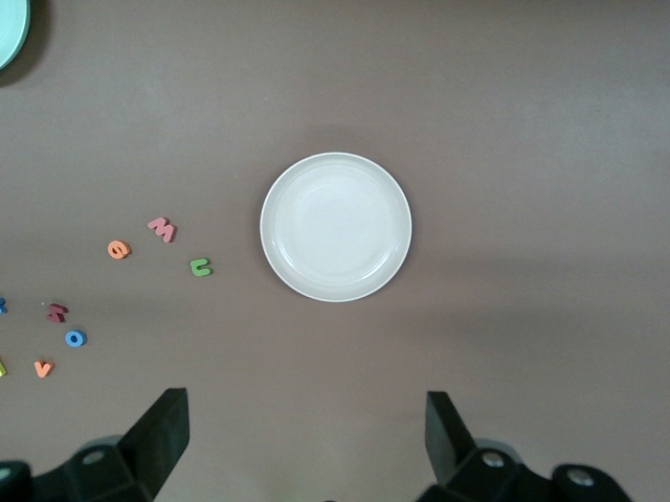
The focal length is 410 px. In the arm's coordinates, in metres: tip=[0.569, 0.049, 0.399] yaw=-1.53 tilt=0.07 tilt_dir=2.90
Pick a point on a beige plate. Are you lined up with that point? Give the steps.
Beige plate: at (335, 226)
Spot straight below the gripper: (332, 243)
Gap right in the image ≈ 0.005 m
Gap up in the image ≈ 0.024 m
Image right, in the arm's axes = (cos(yaw), sin(yaw)) = (cos(-1.53), sin(-1.53)) = (0.041, -0.999)
Image up, in the arm's axes = (-sin(yaw), cos(yaw)) = (0.999, 0.041)
Move = gap right * image right + gap up * image up = 0.005 * (0.041, -0.999) + 0.024 * (0.999, 0.041) = (0.024, -0.004) m
Goal = tip + move = (0.569, 0.049) + (0.024, -0.004) = (0.593, 0.045) m
Length of the move = sqrt(0.024^2 + (-0.004)^2) = 0.024 m
Lined up (within 0.02 m)? 0.024 >= 0.02, so no
